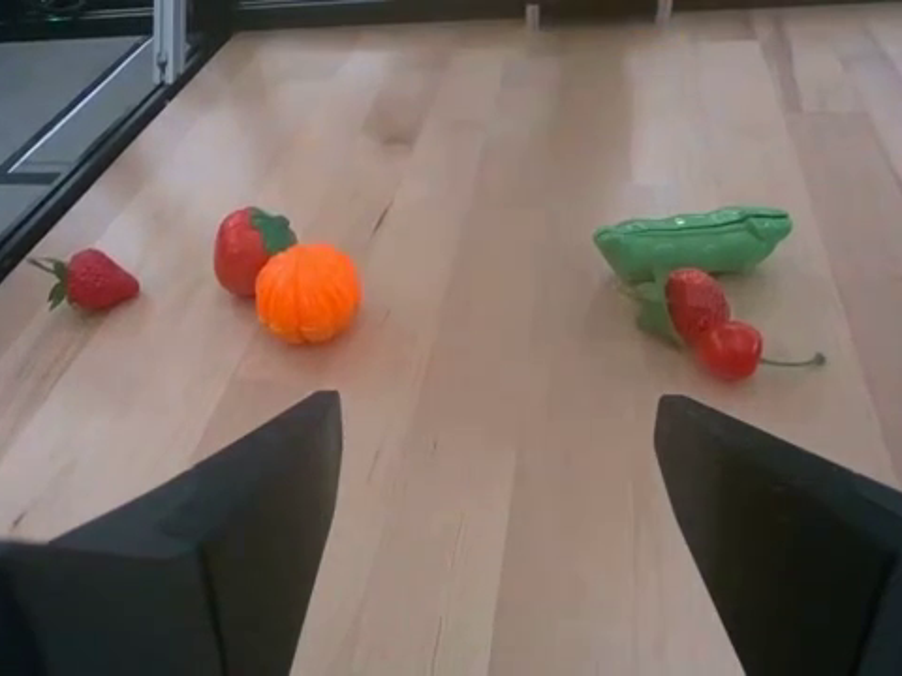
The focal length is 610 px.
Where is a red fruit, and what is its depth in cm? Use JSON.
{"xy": [254, 237], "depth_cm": 31.7}
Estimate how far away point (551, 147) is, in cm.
40.7
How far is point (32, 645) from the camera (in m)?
0.036
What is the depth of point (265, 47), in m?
0.592
